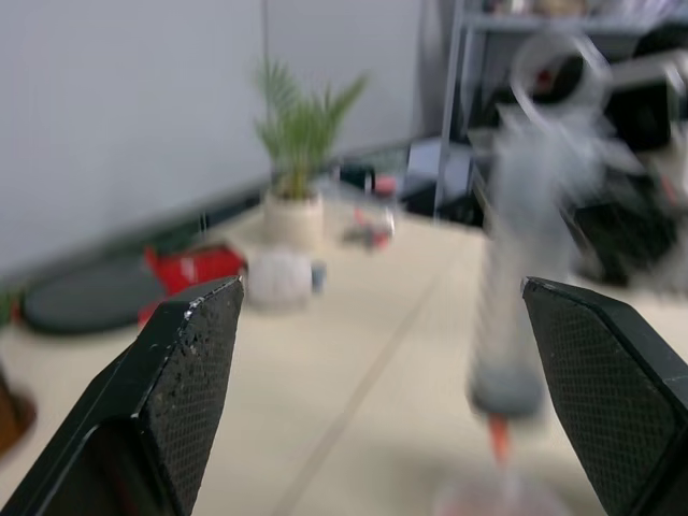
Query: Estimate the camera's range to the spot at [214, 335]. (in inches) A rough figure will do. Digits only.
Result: 3
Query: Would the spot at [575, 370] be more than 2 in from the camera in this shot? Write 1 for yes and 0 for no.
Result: 1
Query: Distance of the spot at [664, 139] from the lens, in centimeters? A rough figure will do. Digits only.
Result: 20
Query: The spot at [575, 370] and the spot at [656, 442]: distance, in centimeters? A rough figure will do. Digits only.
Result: 2
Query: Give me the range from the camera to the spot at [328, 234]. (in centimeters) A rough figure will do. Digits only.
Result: 73
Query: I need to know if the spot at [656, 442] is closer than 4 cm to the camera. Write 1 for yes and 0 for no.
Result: 0
